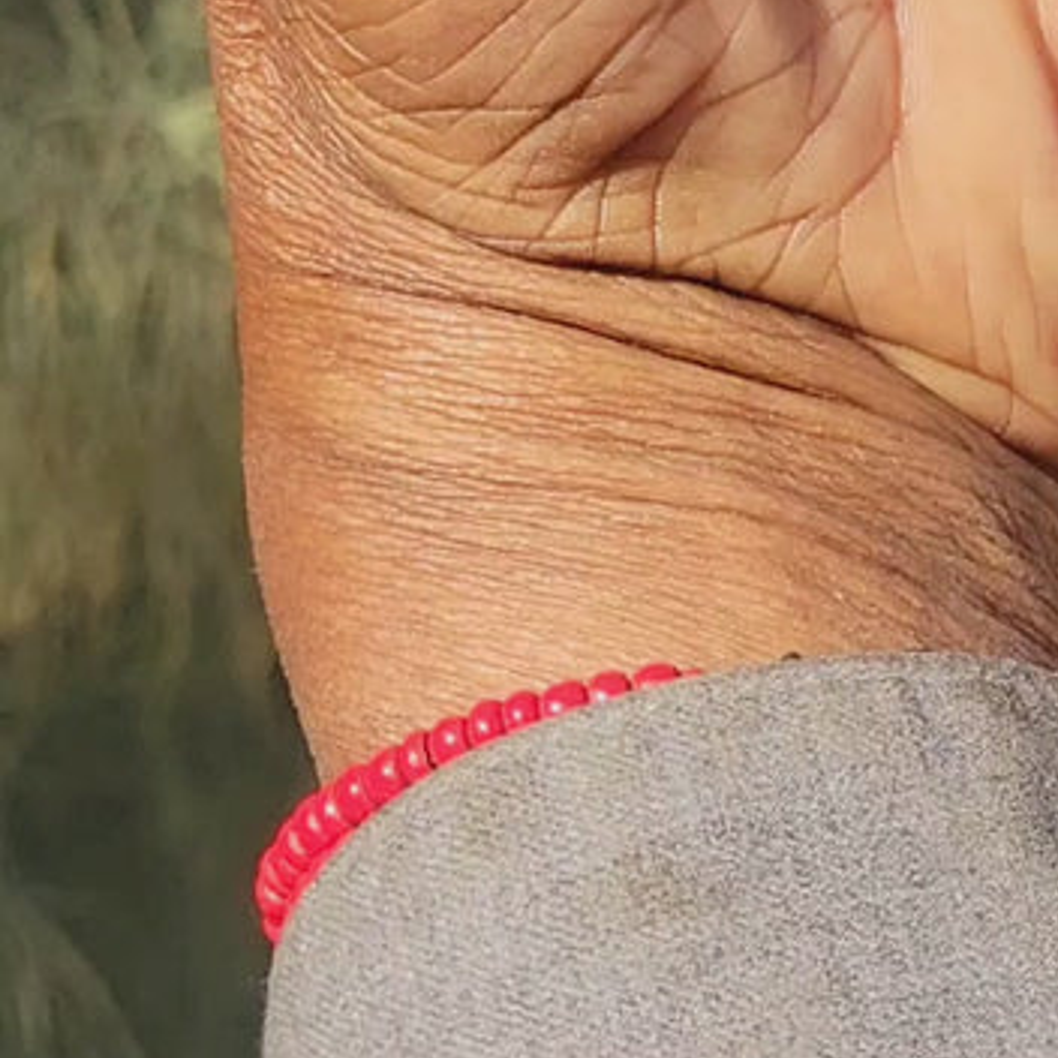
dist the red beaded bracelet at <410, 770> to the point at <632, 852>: 2 centimetres
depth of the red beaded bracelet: 27 centimetres
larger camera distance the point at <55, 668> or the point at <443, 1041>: The point at <55, 668>
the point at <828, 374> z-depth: 31 centimetres
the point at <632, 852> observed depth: 26 centimetres
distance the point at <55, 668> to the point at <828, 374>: 10 centimetres
